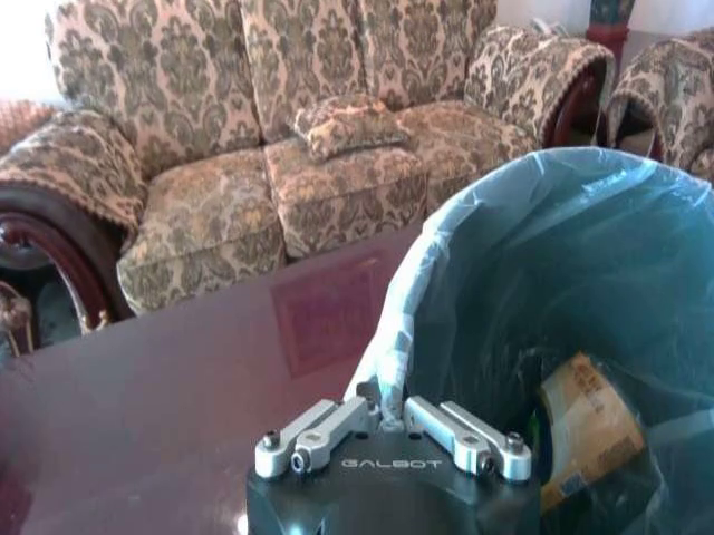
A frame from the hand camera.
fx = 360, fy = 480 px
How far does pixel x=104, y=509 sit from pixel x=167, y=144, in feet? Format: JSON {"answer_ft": 4.4}
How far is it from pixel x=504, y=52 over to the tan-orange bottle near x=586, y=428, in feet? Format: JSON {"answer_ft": 5.8}
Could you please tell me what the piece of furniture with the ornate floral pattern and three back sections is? It is a sofa with a small matching cushion on it.
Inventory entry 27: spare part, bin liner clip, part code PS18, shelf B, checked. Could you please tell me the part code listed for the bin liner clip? PS18
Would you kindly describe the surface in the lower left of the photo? It is a smooth, shiny, dark reddish-purple surface, like a polished tabletop.
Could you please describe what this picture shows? A robot gripper marked GALBOT is beside a bluish plastic-lined bin holding a tan-orange item, with a patterned sofa and part of a matching armchair behind a shiny dark surface.
